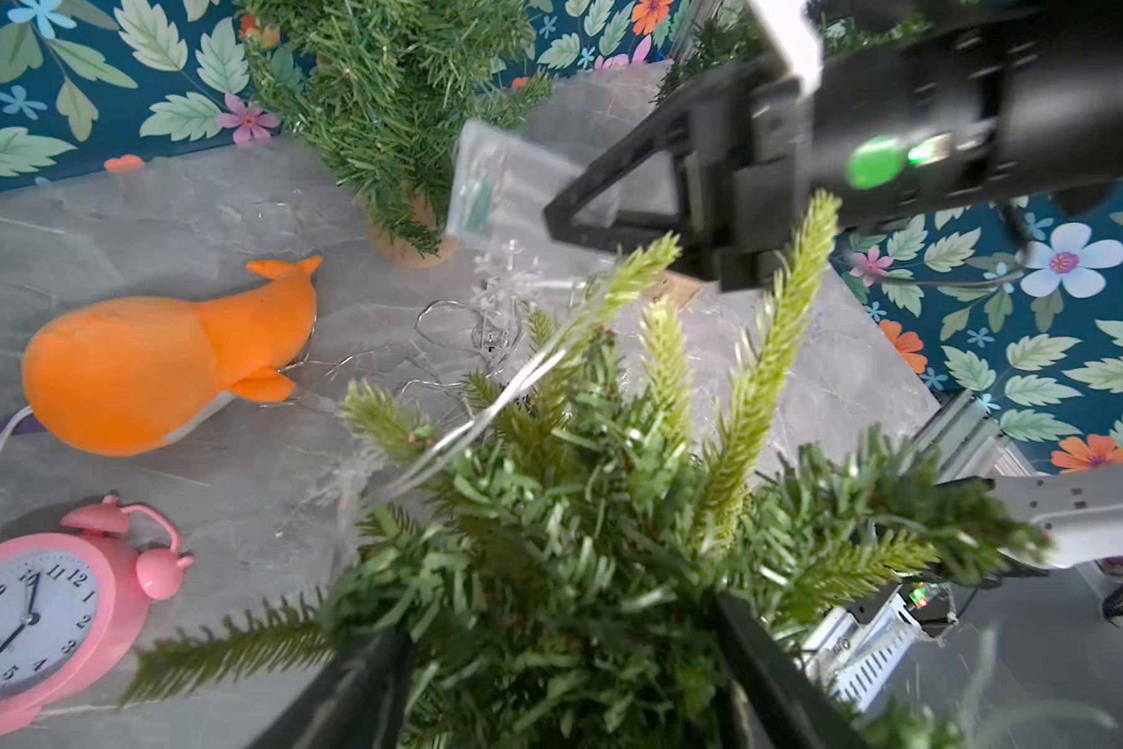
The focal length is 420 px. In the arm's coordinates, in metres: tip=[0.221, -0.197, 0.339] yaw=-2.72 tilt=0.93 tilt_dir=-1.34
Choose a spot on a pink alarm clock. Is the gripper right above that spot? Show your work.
Pink alarm clock: at (74, 586)
Where the gripper would land: (481, 596)
Error right in the picture ≈ -0.285 m
Error up in the picture ≈ 0.006 m
Picture right, in the arm's axes = (cos(yaw), sin(yaw)) = (cos(-2.72), sin(-2.72)) = (-0.912, -0.409)
Picture up, in the arm's axes = (-sin(yaw), cos(yaw)) = (0.409, -0.912)
Move = error right * picture right + error up * picture up = -0.285 * (-0.912, -0.409) + 0.006 * (0.409, -0.912) = (0.262, 0.111) m
Goal = tip + move = (0.221, -0.197) + (0.262, 0.111) = (0.483, -0.086) m
Length of the move = sqrt(0.262^2 + 0.111^2) = 0.285 m
Lined up (within 0.02 m)? 0.285 >= 0.02, so no
